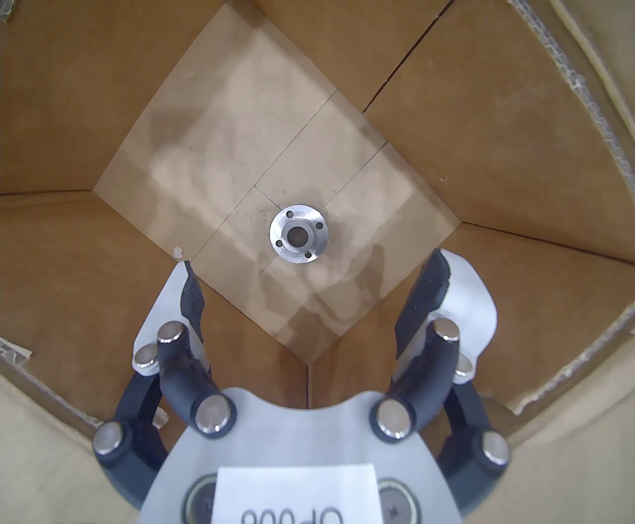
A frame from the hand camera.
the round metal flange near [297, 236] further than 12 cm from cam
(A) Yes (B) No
(A) Yes

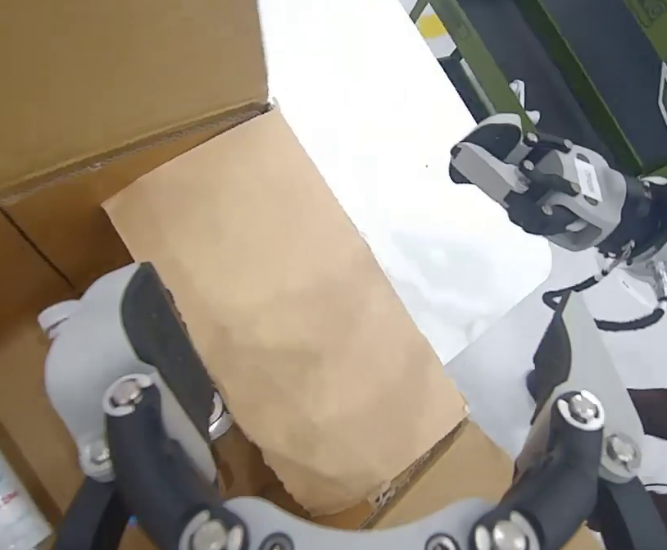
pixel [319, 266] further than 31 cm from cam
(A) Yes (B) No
(B) No

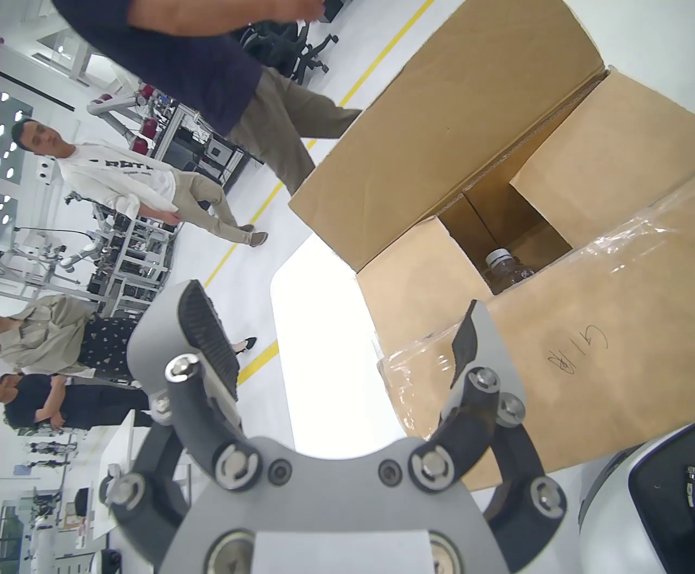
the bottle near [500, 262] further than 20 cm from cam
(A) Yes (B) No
(A) Yes

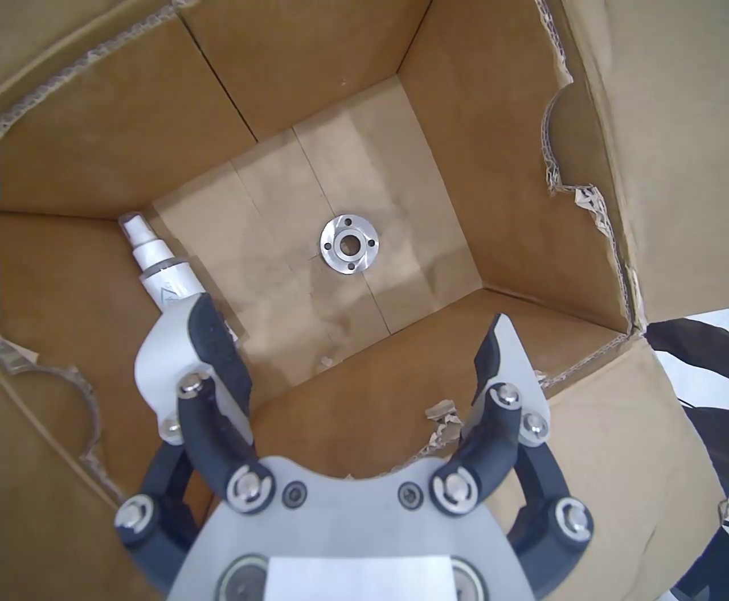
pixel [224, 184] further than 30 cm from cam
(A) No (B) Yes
(A) No

